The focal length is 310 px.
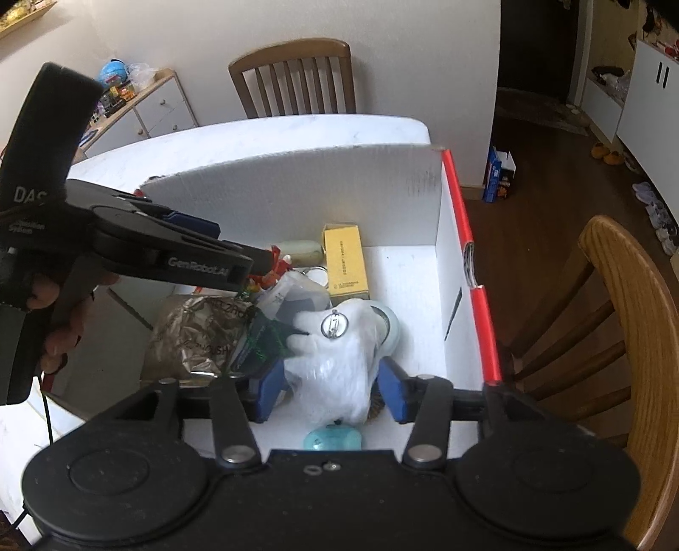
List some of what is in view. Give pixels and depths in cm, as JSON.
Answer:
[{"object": "yellow carton", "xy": [345, 263], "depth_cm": 25.5}]

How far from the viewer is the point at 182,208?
0.28m

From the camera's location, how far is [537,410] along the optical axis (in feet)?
0.23

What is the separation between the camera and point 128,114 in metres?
0.85

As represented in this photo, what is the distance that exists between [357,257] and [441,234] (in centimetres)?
7.5

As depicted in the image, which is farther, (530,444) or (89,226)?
(89,226)

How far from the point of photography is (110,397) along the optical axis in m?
0.21

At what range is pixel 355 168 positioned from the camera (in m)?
0.23

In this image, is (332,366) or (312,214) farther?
(312,214)

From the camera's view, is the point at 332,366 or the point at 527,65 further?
the point at 527,65

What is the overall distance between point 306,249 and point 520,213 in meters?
1.37

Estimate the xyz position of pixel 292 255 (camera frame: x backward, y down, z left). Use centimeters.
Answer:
(-29.0, -3.1, 3.7)

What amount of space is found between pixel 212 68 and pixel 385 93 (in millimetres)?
720

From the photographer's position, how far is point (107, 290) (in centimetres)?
21.8

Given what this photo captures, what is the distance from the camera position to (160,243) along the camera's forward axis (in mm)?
126

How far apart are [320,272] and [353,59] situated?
1.04 meters

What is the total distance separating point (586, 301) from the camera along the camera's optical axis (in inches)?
37.14

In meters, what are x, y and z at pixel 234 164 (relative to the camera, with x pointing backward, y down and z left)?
(-0.238, -0.103, 0.080)
